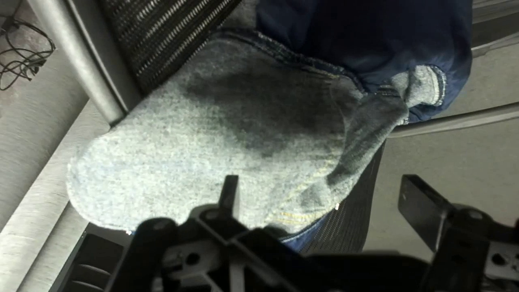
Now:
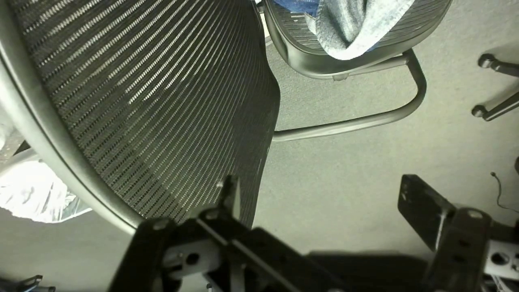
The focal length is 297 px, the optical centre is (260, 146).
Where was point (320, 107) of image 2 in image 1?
hidden
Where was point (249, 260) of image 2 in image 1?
on the gripper
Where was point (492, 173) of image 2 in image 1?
out of view
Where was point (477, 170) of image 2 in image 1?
out of view
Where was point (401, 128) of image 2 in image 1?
out of view
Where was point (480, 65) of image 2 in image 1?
out of view
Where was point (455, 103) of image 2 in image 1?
out of view
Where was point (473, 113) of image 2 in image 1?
out of view
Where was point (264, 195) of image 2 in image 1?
hidden
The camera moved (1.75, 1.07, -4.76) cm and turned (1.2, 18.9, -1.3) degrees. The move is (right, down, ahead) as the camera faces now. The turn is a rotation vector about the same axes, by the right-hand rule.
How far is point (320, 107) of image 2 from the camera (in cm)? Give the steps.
Match in image 1: hidden, so can't triangulate
Estimated depth ≈ 155.0 cm
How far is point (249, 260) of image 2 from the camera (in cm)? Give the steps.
Match in image 1: it moves with the camera, so can't triangulate
Estimated depth ≈ 8.7 cm
